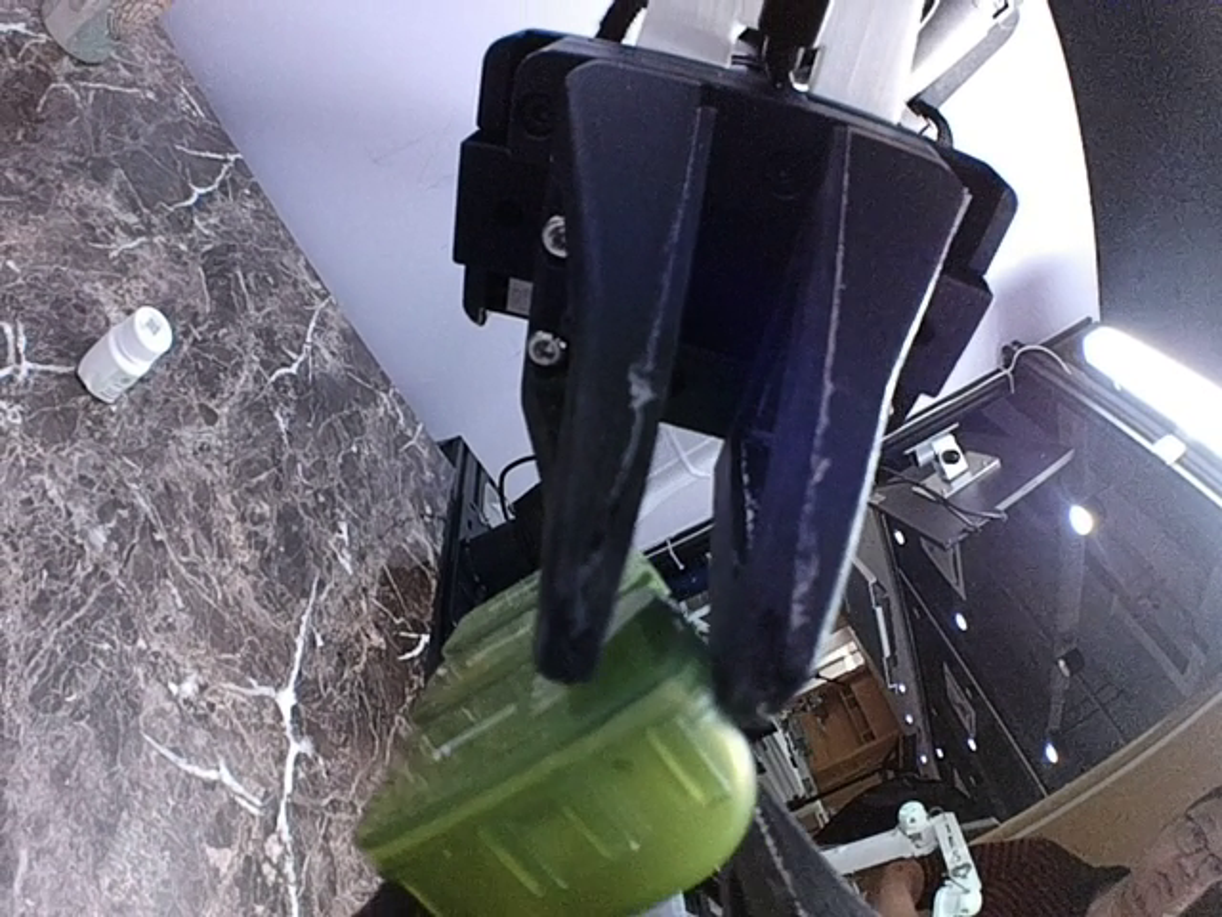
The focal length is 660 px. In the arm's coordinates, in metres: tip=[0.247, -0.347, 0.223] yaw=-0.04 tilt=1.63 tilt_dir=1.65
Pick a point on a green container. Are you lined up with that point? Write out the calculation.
Green container: at (541, 797)
Where the gripper would land if it went straight down: below the image
Gap right in the image: about -0.031 m
Gap up in the image: about -0.028 m, after correcting for the viewing angle (in raw pixels, the point is above the landing spot)
Image right, in the arm's axes = (cos(yaw), sin(yaw)) = (cos(-0.04), sin(-0.04)) = (0.999, -0.040)
Image up, in the arm's axes = (-sin(yaw), cos(yaw)) = (0.040, 0.999)
Move = gap right * image right + gap up * image up = -0.031 * (0.999, -0.040) + (-0.028) * (0.040, 0.999) = (-0.032, -0.027) m
New position = tip + move = (0.247, -0.347) + (-0.032, -0.027) = (0.215, -0.374) m
Distance to move = sqrt((-0.032)^2 + (-0.027)^2) = 0.042 m
Lined up (within 0.02 m)? 0.042 >= 0.02, so no
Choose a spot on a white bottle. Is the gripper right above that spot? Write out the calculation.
White bottle: at (128, 348)
Where the gripper would land if it went straight down: below the image
Gap right in the image: about -0.162 m
Gap up in the image: about 0.183 m
Image right, in the arm's axes = (cos(yaw), sin(yaw)) = (cos(-0.04), sin(-0.04)) = (0.999, -0.040)
Image up, in the arm's axes = (-sin(yaw), cos(yaw)) = (0.040, 0.999)
Move = gap right * image right + gap up * image up = -0.162 * (0.999, -0.040) + 0.183 * (0.040, 0.999) = (-0.155, 0.189) m
New position = tip + move = (0.247, -0.347) + (-0.155, 0.189) = (0.092, -0.158) m
Distance to move = sqrt((-0.155)^2 + 0.189^2) = 0.244 m
Lined up (within 0.02 m)? 0.244 >= 0.02, so no
